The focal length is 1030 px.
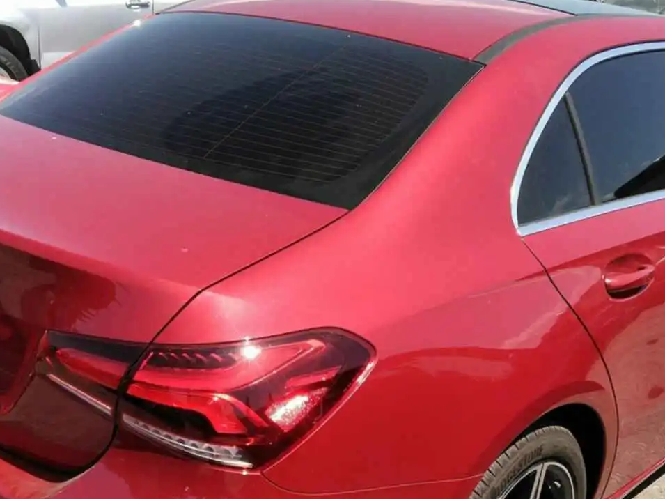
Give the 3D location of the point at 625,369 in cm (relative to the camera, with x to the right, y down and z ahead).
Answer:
(78, 32, 275)

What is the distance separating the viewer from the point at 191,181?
7.60ft

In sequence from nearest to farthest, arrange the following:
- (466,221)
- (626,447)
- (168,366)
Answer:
(168,366)
(466,221)
(626,447)

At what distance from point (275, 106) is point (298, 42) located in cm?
34

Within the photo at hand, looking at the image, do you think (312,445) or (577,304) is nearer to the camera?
(312,445)

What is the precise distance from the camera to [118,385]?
1.89 m

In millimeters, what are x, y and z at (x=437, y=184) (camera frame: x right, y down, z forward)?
(231, -141, 2307)

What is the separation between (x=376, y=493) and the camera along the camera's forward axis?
2.02 meters

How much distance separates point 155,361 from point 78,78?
1.36 m

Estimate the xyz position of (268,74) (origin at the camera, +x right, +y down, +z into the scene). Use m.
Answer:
(-0.17, -0.45, 2.73)

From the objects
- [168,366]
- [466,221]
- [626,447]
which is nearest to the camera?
[168,366]

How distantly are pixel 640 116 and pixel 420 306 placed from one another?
128 cm

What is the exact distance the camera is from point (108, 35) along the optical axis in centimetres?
329

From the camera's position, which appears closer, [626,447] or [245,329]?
[245,329]

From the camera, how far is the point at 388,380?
78.8 inches

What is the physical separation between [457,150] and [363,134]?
0.73ft

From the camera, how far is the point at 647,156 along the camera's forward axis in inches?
119

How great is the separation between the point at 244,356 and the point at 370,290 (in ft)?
1.05

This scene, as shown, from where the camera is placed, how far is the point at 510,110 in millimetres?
2551

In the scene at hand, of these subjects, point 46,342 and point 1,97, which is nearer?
point 46,342

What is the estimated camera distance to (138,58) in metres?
2.98

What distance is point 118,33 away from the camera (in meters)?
3.26

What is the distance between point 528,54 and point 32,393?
1505 mm
